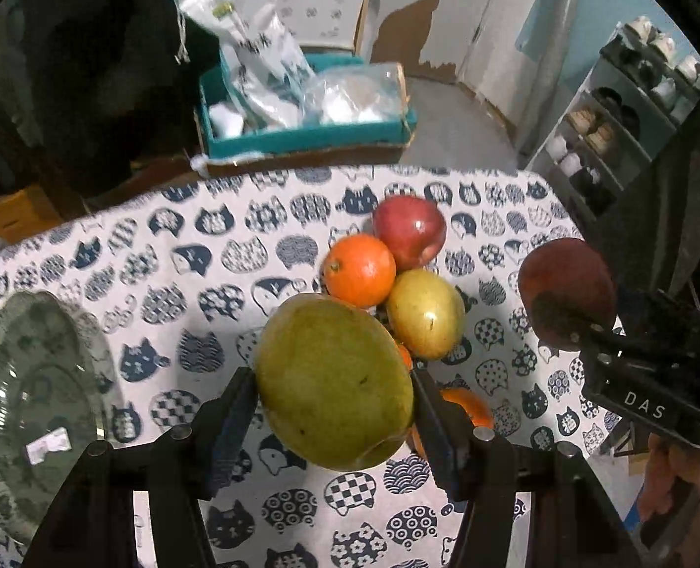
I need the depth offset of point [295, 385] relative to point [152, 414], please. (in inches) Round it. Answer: about -3 inches
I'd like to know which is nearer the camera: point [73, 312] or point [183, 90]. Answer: point [73, 312]
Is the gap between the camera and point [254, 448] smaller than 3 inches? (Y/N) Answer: N
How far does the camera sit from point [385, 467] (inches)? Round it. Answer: about 8 inches
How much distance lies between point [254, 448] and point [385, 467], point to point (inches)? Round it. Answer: about 4 inches
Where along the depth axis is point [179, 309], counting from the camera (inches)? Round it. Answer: about 8 inches
